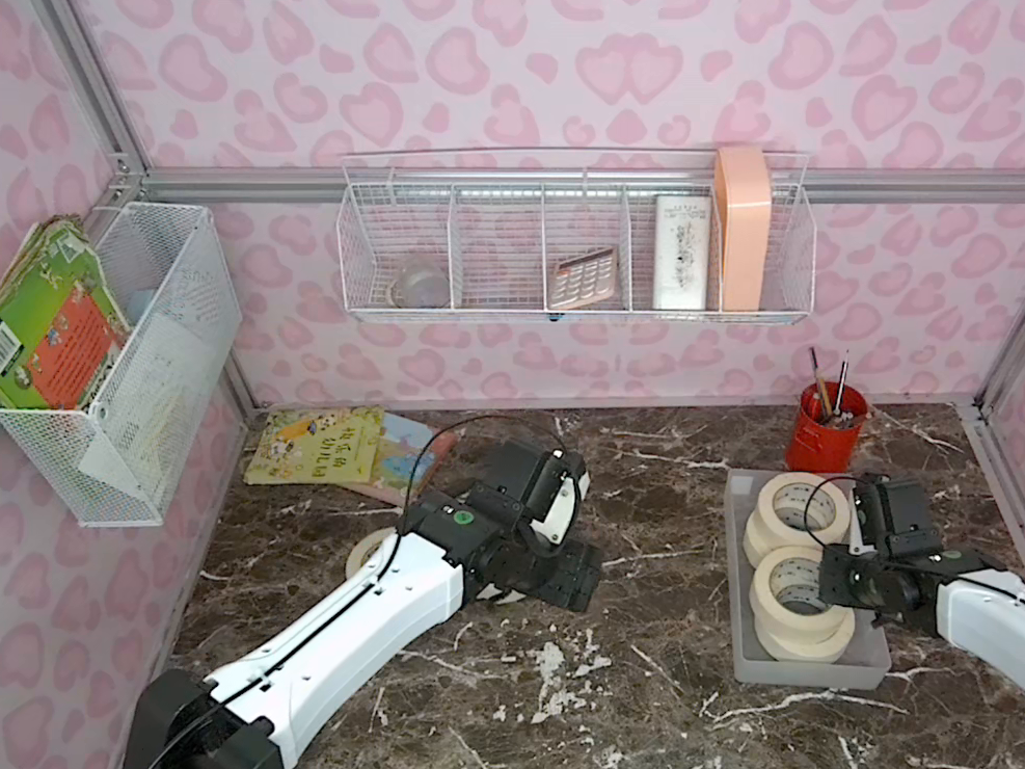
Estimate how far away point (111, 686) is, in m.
0.942
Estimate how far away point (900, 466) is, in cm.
115.6
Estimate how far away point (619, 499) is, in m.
1.117
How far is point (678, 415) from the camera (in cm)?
121.9
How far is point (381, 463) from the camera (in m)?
1.151
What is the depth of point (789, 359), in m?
1.220
